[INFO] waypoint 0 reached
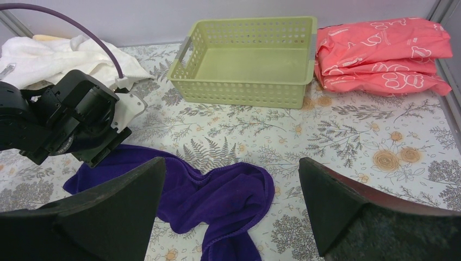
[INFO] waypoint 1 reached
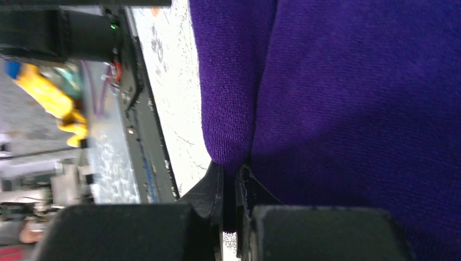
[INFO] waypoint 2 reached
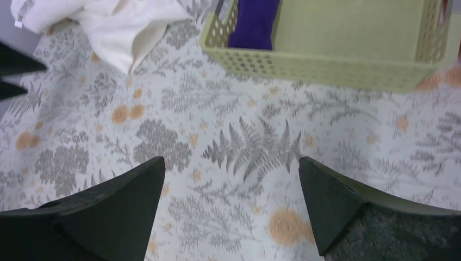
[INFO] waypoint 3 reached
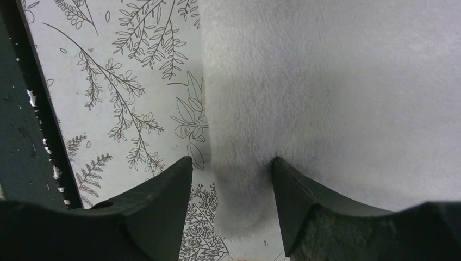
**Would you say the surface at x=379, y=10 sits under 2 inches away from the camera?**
Nope

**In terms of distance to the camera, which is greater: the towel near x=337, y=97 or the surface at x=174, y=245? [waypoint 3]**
towel near x=337, y=97

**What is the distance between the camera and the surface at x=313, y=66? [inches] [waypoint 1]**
4

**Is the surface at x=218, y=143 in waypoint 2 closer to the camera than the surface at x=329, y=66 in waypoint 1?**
Nope

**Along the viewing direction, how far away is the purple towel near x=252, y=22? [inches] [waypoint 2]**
13

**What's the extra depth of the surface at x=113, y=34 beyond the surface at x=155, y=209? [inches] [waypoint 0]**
24

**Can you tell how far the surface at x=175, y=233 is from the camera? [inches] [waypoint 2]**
14

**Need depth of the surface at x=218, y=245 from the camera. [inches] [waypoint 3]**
7

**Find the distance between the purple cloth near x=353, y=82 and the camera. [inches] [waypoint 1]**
4

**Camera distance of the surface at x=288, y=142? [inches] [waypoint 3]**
5

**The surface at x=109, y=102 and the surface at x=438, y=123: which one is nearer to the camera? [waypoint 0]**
surface at x=109, y=102

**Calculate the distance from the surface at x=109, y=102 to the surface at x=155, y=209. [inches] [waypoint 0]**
11

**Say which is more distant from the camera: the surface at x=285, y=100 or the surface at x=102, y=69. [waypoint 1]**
surface at x=102, y=69

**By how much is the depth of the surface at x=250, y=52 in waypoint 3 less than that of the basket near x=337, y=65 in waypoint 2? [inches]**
6

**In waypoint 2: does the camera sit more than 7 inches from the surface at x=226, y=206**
Yep

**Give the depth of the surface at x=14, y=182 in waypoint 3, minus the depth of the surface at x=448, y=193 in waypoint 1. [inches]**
3

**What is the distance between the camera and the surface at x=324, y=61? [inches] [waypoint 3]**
5

